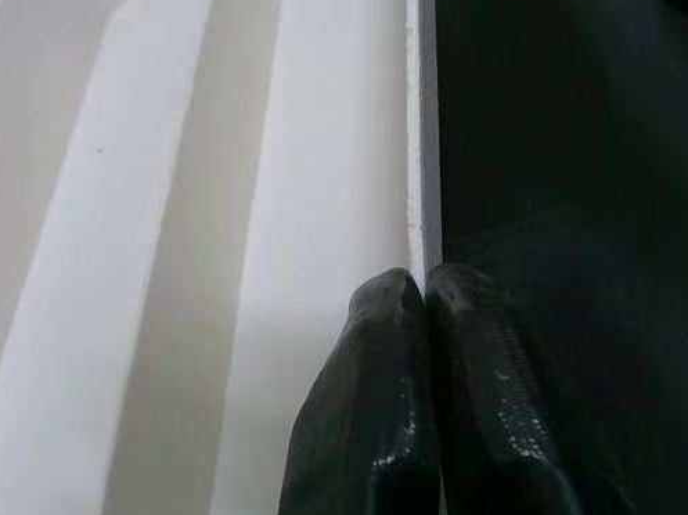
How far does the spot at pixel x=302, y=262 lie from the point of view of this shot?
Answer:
16.3cm, roughly.
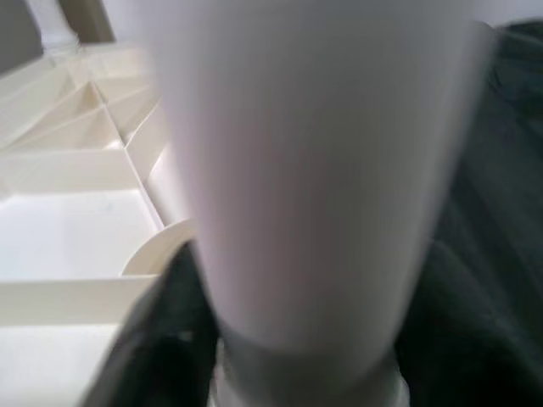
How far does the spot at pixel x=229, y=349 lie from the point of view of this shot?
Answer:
6.3cm, roughly.
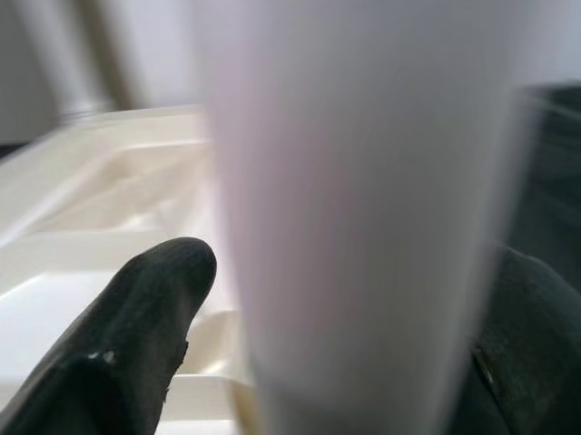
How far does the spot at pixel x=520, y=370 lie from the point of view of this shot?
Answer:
6.6cm, roughly.
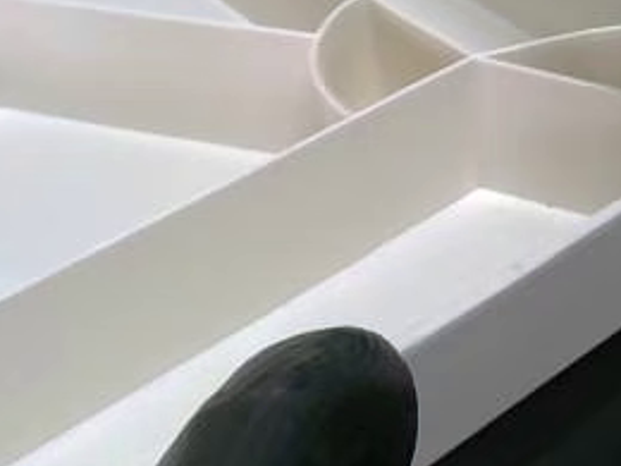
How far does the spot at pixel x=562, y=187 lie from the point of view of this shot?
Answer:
18.4cm, roughly.
